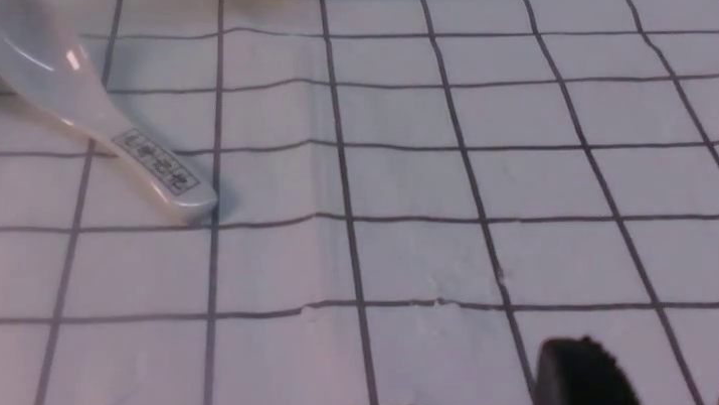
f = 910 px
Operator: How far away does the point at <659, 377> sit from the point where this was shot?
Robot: The depth is 11 in.
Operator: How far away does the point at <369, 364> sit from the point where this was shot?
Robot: The depth is 11 in.
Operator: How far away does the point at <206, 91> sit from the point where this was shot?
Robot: The depth is 15 in.
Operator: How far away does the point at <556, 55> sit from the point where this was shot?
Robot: The depth is 16 in.
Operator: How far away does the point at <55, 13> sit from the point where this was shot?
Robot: The depth is 15 in.
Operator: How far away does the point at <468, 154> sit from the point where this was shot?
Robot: The depth is 14 in.
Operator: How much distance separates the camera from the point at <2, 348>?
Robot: Maybe 11 in.
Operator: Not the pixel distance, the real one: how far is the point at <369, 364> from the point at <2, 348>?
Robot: approx 4 in
